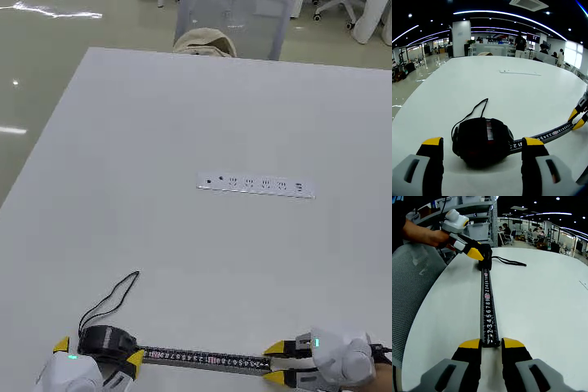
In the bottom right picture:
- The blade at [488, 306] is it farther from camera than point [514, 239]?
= No.
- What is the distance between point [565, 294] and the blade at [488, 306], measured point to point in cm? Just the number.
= 22.3
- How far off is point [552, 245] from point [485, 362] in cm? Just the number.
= 564.6
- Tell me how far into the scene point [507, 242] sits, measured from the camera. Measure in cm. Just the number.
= 411.7
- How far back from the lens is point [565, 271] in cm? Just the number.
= 30.6
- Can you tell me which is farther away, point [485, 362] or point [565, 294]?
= point [565, 294]
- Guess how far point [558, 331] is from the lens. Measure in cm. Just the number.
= 12.3
